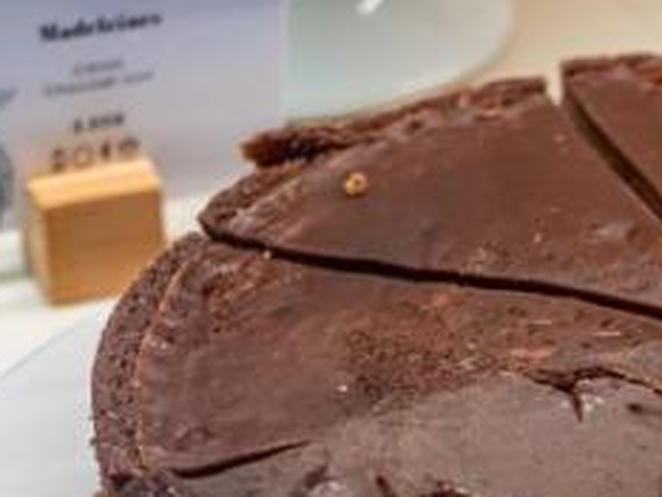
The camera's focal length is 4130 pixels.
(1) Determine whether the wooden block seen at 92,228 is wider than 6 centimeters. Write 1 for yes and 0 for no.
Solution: 0
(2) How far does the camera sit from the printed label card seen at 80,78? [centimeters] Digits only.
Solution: 89.6
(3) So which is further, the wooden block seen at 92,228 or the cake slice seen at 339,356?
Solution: wooden block
